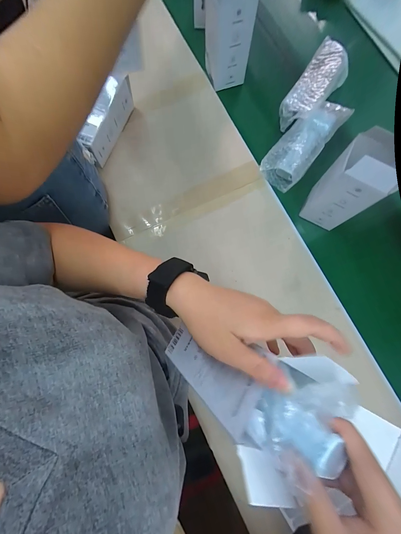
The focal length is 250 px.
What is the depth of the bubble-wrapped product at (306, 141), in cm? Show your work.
Endpoints: (337, 104), (271, 186)
Real span ≈ 21.2 cm
Span in the image = √((337 − 271)² + (186 − 104)²) = 105 px
Depth = focal length × real span / span in the image = 250 × 21.2 / 105 = 50.5 cm
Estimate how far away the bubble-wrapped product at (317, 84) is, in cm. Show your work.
Endpoints: (341, 45), (282, 133)
Real span ≈ 22.1 cm
Span in the image = √((341 − 282)² + (133 − 45)²) = 106 px
Depth = focal length × real span / span in the image = 250 × 22.1 / 106 = 52.1 cm
